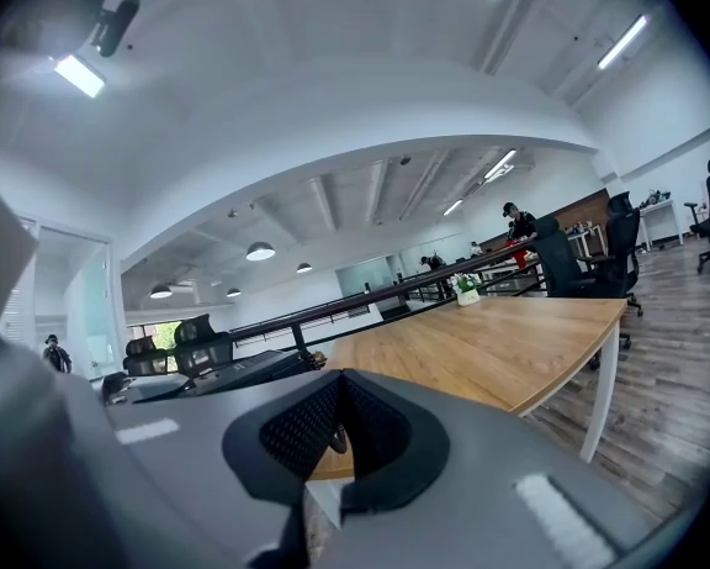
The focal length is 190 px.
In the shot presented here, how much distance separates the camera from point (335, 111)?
1.350 metres

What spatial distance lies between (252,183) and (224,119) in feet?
3.137

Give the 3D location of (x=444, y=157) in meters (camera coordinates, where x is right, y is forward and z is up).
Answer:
(2.070, 3.533, 2.852)

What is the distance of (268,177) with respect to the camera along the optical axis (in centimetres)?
134.6

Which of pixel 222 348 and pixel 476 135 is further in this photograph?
pixel 476 135

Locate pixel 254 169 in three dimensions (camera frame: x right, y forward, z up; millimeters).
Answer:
(-871, 1338, 1005)

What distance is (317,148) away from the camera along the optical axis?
4.446 feet

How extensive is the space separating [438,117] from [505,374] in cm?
217.7

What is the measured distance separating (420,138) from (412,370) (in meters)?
1.848

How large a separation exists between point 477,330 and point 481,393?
382mm

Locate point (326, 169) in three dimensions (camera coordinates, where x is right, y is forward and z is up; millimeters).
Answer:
(-254, 1514, 1043)

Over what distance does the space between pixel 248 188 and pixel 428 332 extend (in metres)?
1.741

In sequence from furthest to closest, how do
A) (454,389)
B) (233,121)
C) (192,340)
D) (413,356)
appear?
(233,121) → (192,340) → (413,356) → (454,389)

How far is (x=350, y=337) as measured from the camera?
1.172 meters

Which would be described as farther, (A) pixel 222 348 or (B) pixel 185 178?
(B) pixel 185 178

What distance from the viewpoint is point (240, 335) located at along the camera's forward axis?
132.9 cm

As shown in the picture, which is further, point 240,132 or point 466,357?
point 240,132

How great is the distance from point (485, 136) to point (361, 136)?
1.361 metres

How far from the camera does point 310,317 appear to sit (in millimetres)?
1320

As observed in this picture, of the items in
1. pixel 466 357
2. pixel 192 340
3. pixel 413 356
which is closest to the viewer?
pixel 466 357

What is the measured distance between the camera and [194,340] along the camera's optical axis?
37.89 inches

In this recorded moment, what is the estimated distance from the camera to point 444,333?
738mm

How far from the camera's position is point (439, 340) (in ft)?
2.282
